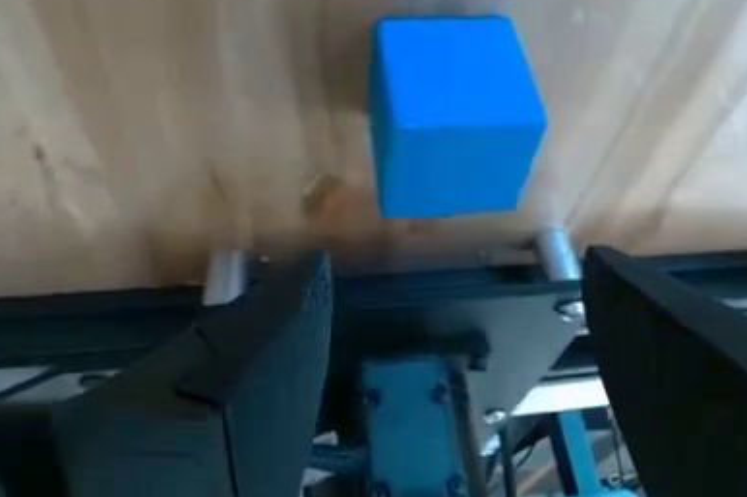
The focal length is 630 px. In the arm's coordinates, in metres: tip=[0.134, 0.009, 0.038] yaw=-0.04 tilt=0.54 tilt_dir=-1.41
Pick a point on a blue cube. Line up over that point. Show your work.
Blue cube: pixel (449, 113)
Spot straight below the gripper: (447, 176)
Offset right in the picture ~ 0.000 m
Offset up in the picture ~ 0.014 m
Picture right, in the arm's axes = (cos(yaw), sin(yaw)) = (cos(-0.04), sin(-0.04)) = (0.999, -0.040)
Picture up, in the arm's axes = (-sin(yaw), cos(yaw)) = (0.040, 0.999)
Move = offset right * picture right + offset up * picture up = 0.000 * (0.999, -0.040) + 0.014 * (0.040, 0.999) = (0.001, 0.014) m
Target = tip + move = (0.134, 0.009) + (0.001, 0.014) = (0.135, 0.023) m
Distance to move = sqrt(0.001**2 + 0.014**2) = 0.014 m
Lined up before the move (within 0.02 m)? 0.014 < 0.02, so yes
